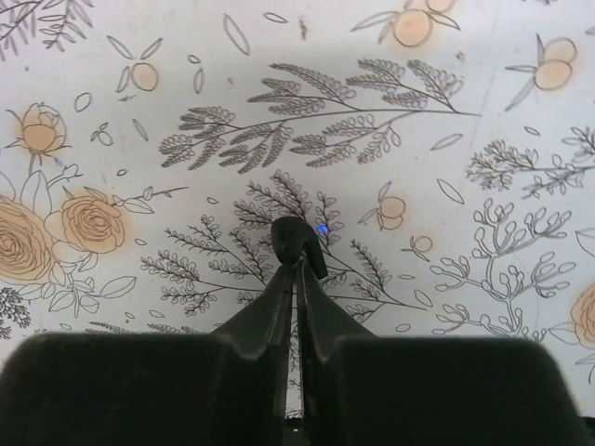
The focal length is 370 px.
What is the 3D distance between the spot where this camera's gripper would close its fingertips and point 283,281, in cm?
2.4

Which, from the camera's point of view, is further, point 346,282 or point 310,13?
point 346,282

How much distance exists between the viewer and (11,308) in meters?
0.17

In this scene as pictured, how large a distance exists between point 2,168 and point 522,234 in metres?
0.20

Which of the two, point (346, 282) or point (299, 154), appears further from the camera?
point (346, 282)

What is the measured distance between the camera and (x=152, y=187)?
0.14 meters

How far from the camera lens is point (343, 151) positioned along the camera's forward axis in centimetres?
13.1

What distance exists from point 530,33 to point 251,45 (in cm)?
8.7

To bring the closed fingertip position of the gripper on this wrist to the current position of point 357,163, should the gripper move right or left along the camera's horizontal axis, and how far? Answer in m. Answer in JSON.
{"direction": "right", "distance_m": 0.023}

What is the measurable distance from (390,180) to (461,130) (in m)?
0.03

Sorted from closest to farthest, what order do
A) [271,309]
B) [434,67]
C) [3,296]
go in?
[271,309], [434,67], [3,296]

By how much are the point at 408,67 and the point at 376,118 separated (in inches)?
0.73

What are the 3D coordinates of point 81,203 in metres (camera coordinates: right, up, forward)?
(-0.087, 0.009, 0.146)

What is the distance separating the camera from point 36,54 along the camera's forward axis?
4.86 inches

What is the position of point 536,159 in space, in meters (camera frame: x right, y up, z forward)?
(0.084, 0.024, 0.127)

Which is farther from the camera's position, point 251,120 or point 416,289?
point 416,289

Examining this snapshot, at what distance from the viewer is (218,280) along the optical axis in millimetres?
157

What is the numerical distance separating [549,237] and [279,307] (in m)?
0.11

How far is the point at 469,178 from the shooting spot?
131 millimetres

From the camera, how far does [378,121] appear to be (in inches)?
4.93

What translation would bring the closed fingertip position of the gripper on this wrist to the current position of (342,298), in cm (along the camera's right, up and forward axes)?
(2.1, -1.2, 0.7)

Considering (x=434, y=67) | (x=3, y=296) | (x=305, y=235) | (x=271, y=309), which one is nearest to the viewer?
(x=271, y=309)

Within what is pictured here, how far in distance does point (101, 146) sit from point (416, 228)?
12.3cm

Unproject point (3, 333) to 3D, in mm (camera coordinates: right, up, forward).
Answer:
(-145, -52, 178)

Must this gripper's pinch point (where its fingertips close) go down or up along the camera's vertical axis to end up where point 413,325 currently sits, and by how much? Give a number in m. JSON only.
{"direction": "down", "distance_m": 0.024}

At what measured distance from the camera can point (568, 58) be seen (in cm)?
11.3

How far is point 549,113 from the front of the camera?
121 millimetres
